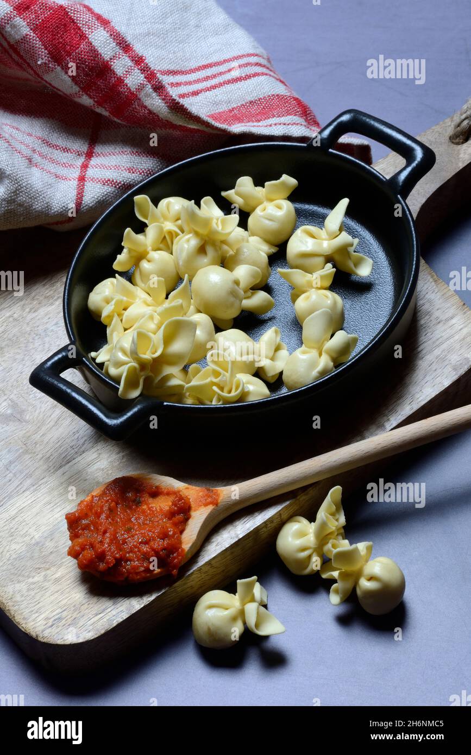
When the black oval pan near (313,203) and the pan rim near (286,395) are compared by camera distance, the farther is the black oval pan.
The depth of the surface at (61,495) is 758 mm.
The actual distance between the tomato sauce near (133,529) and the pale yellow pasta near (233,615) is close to 67 mm.
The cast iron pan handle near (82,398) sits 728 mm from the camera.
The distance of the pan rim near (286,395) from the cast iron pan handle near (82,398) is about 105 mm.
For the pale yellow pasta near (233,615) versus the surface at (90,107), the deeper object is the surface at (90,107).
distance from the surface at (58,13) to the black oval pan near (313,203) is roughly 189 mm
